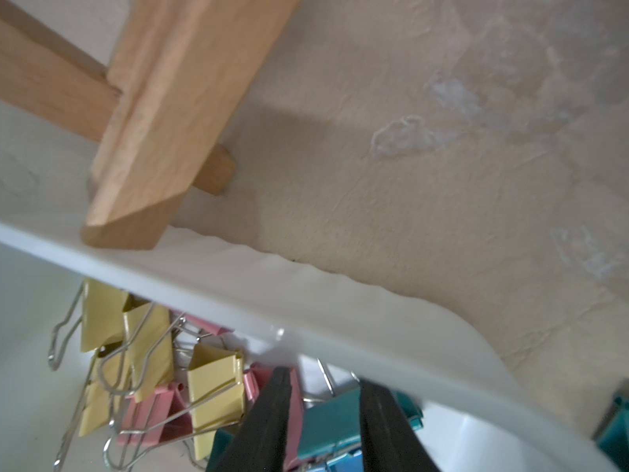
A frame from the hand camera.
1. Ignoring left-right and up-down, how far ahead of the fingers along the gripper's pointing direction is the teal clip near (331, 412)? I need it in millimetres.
approx. 15 millimetres
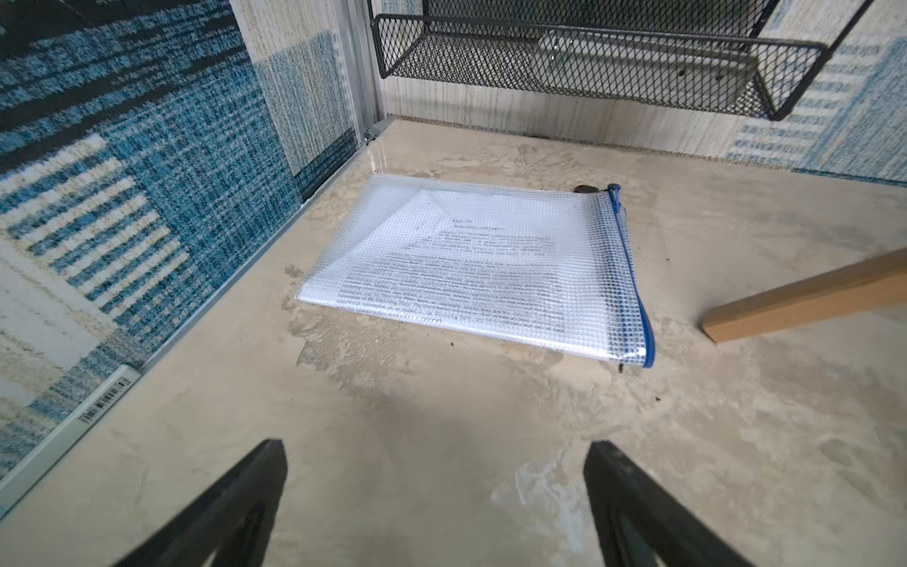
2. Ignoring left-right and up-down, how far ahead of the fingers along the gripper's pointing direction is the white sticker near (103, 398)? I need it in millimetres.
approx. 81 millimetres
